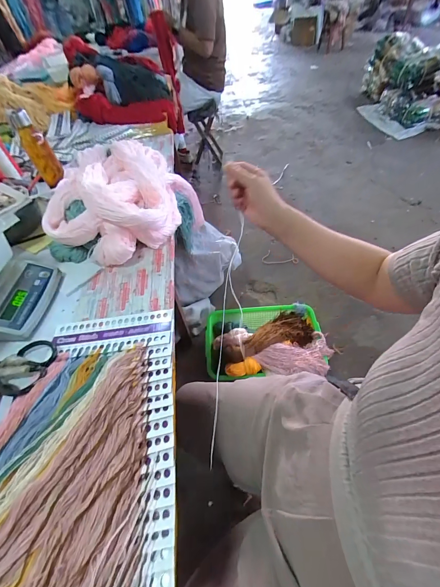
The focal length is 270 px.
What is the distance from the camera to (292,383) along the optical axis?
51.8 centimetres

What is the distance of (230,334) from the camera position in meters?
1.043

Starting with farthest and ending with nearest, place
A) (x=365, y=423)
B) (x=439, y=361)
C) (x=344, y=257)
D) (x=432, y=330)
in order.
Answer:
(x=344, y=257)
(x=365, y=423)
(x=432, y=330)
(x=439, y=361)

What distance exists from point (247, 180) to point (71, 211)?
46.1cm

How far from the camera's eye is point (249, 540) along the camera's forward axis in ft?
1.383

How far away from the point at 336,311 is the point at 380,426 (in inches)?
42.72

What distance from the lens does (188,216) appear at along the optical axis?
86.5cm

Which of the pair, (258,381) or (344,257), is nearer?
(344,257)

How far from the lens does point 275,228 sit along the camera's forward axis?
1.555ft

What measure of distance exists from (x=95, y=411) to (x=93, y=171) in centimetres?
64.7

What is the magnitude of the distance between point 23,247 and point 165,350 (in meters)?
0.554

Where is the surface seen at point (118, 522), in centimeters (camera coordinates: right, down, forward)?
(-12.8, 29.2, 33.3)

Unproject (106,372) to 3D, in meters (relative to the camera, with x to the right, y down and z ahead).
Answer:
(-0.196, 0.140, 0.473)

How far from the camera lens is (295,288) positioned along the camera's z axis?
4.559 ft

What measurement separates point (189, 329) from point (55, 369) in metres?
0.694

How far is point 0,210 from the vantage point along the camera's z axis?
2.333 ft

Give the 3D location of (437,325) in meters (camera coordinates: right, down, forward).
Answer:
(0.192, 0.029, 0.232)

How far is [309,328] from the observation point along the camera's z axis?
108.3 centimetres

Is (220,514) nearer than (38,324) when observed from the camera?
No

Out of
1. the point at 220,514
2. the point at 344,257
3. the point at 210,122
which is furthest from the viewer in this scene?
the point at 210,122

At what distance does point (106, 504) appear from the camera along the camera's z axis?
1.132 ft

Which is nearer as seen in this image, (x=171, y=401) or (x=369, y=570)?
(x=369, y=570)

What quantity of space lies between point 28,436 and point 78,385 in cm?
9.2
